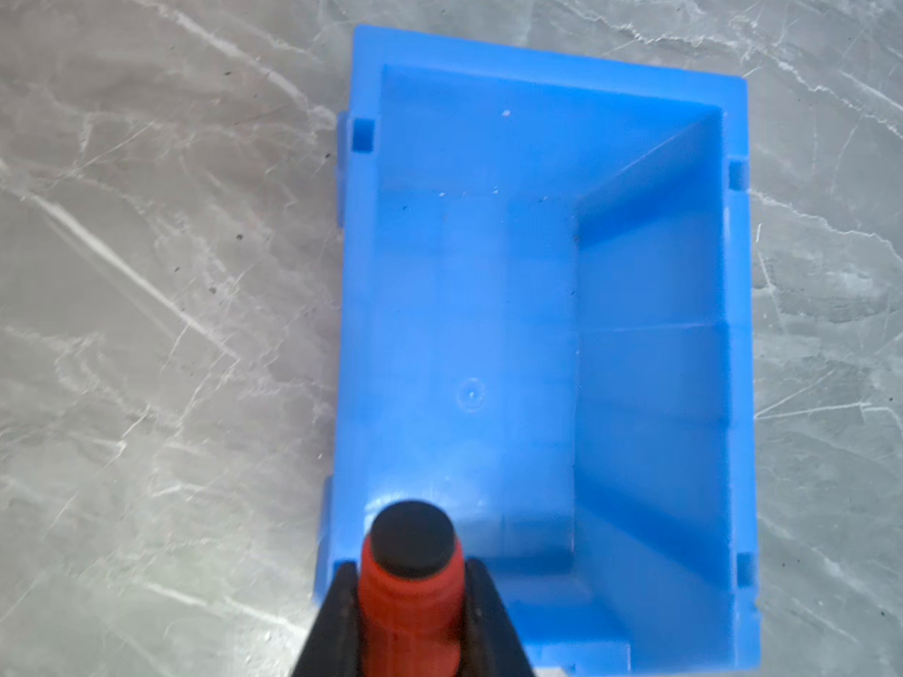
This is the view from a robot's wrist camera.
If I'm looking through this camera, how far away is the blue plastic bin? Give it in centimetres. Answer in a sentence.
That's 28.2 centimetres.
